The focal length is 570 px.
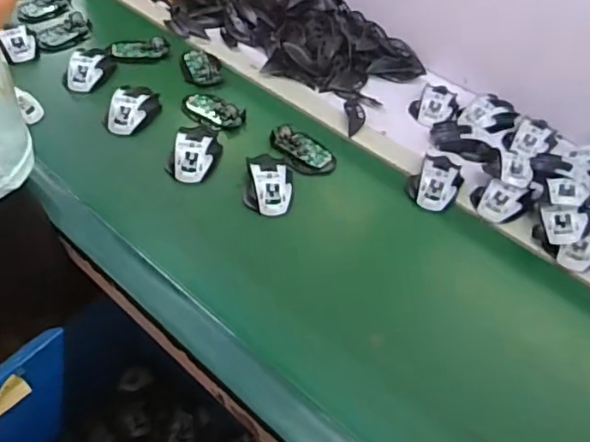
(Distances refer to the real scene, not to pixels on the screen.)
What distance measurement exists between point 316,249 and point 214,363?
0.782 ft

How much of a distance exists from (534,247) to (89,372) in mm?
781

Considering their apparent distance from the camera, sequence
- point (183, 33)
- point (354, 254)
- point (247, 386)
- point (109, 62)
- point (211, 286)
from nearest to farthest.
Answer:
point (247, 386) < point (211, 286) < point (354, 254) < point (109, 62) < point (183, 33)

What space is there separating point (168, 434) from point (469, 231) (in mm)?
635

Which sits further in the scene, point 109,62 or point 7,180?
point 109,62

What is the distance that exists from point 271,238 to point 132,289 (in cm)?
21.2

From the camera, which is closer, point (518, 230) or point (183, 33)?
point (518, 230)

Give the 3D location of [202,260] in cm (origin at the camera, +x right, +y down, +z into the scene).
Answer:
(-12.4, 5.3, 76.0)

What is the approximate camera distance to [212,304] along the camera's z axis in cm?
71.0

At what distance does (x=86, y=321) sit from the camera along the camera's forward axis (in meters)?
1.039

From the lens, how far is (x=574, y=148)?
1008mm

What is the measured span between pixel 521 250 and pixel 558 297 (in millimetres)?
84

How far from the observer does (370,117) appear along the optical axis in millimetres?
1019

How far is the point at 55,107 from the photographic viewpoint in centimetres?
93.0

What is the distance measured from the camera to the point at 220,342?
66.9 cm

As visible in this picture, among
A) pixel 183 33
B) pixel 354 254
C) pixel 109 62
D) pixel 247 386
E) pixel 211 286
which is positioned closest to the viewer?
pixel 247 386

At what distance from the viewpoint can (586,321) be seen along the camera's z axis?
78.9 centimetres

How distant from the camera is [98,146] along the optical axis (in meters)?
0.875

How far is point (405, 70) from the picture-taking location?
1.129 m

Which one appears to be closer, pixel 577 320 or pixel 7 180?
pixel 7 180

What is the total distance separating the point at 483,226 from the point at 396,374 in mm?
288

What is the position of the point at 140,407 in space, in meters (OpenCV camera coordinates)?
(-0.283, 0.341, 1.030)

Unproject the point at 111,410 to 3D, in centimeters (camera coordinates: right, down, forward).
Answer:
(-33.3, 34.5, 102.0)
